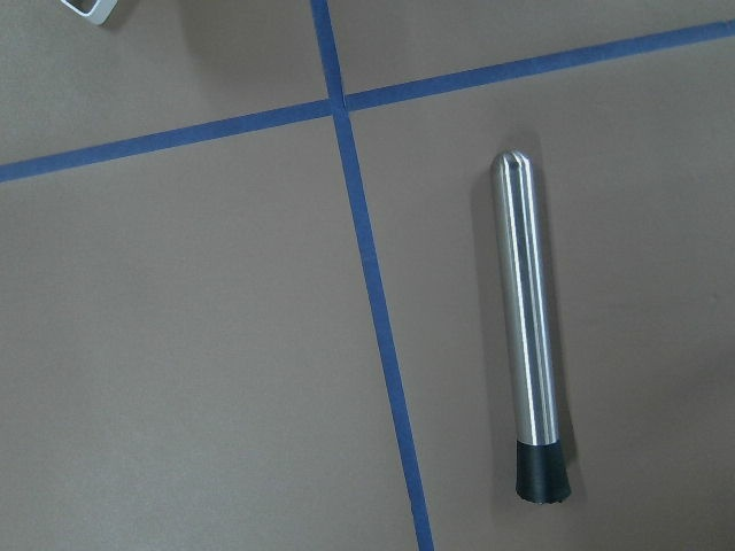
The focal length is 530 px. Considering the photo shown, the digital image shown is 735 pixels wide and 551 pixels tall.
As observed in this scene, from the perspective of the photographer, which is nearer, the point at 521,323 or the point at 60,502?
the point at 521,323

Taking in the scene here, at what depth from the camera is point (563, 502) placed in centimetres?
34.7

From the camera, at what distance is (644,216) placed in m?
0.327

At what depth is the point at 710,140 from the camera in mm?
322

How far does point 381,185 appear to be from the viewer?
32.4 cm

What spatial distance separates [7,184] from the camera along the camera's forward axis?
322 millimetres

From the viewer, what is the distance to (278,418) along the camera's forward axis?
13.35 inches

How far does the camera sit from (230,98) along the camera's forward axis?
31.8 centimetres

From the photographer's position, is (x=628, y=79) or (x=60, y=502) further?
(x=60, y=502)

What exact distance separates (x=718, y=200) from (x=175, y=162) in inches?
13.05

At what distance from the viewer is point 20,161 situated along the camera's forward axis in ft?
1.051

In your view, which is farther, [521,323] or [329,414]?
[329,414]

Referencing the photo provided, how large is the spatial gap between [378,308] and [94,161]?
193 millimetres

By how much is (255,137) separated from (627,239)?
23.5 cm

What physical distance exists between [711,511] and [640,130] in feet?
0.825

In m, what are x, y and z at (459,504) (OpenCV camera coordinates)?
(0.059, 0.146, 0.346)

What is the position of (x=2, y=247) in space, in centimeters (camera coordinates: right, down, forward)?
(-22.4, -1.9, 32.6)

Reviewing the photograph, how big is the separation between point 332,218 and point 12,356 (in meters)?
0.219

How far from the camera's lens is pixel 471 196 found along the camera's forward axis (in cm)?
32.5

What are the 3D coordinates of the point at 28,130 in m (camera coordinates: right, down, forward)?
(-0.203, -0.089, 0.318)

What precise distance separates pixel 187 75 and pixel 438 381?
0.240m
